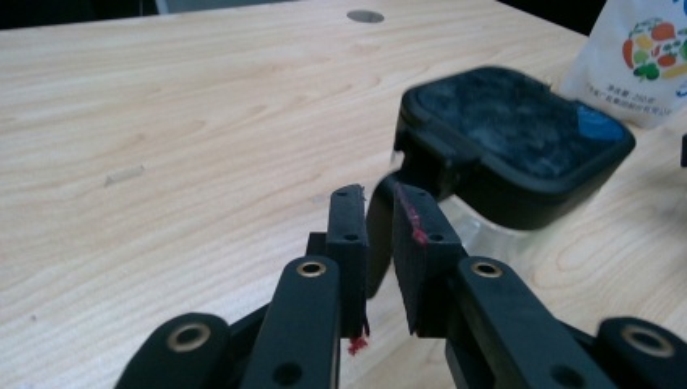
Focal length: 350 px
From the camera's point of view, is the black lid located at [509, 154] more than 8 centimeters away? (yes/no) Yes.
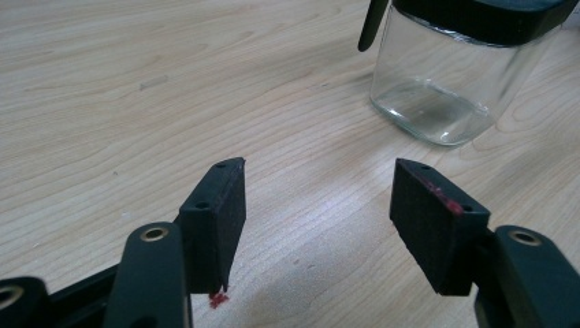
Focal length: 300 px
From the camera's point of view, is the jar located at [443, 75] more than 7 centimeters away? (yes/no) Yes.
